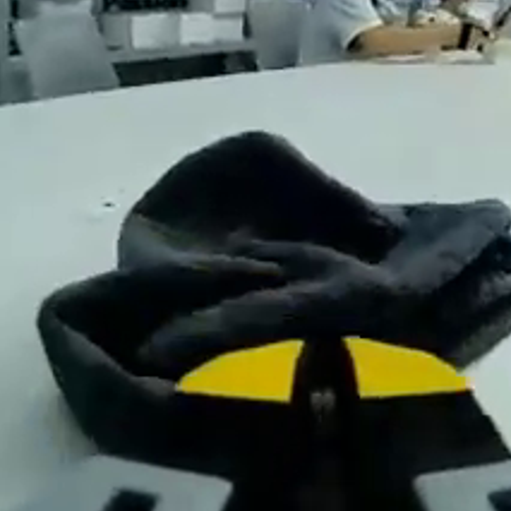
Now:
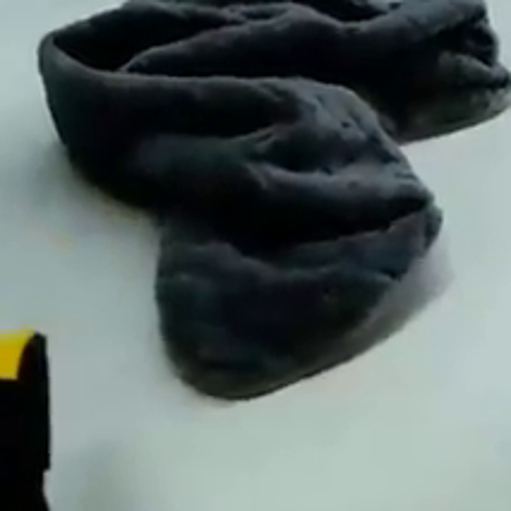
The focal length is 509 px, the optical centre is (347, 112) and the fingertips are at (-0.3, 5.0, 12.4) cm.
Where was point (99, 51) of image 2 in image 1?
[112, 322]
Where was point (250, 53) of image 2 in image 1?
[298, 326]
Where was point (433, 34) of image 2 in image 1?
[469, 262]
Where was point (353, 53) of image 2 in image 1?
[402, 306]
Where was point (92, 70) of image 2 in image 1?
[112, 356]
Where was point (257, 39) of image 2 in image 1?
[307, 310]
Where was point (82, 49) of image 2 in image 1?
[93, 320]
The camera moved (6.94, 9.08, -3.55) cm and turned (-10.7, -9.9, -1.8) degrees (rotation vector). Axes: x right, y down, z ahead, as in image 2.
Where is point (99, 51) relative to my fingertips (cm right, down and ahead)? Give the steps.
Same point in image 1: (112, 322)
Lens distortion: too large to triangulate
Depth ≈ 28.1 cm
Right of the camera ≈ -15.0 cm
Down from the camera ≈ -3.7 cm
From the fingertips = (right, down, depth) − fingertips = (-15.0, -3.7, 28.1) − (-0.3, 5.0, 12.4) = (-14.7, -8.7, 15.7) cm
Would closing now pinch that exact spot? no
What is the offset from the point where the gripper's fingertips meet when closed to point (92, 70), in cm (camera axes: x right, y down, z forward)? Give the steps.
Same point in image 1: (112, 356)
Lens distortion: too large to triangulate
Depth ≈ 24.4 cm
Right of the camera ≈ -13.4 cm
Down from the camera ≈ -2.2 cm
From the fingertips = (right, down, depth) − fingertips = (-13.4, -2.2, 24.4) − (-0.3, 5.0, 12.4) = (-13.1, -7.2, 12.0) cm
Would closing now pinch that exact spot? no
